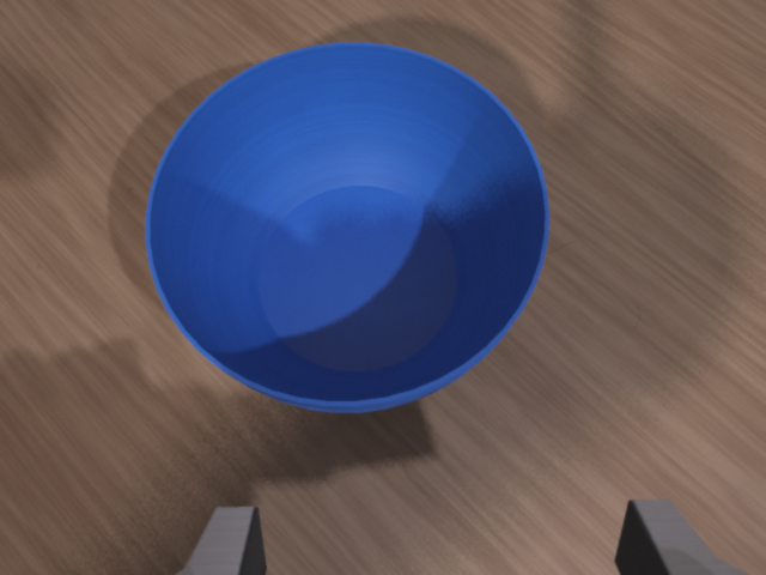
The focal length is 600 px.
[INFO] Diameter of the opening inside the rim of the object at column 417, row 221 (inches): 4.1
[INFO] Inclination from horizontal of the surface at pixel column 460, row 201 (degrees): 57
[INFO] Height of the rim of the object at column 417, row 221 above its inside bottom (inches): 2.0
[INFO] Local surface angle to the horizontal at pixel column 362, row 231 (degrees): 0
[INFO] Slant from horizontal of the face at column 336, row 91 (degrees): 81
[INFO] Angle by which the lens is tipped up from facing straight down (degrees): 20
